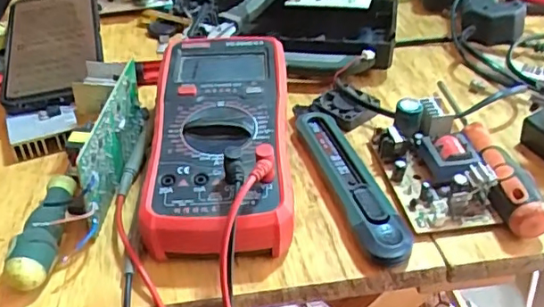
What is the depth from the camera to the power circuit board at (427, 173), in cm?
35.9
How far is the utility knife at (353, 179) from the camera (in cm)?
36.3
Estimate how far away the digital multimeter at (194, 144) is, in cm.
36.7
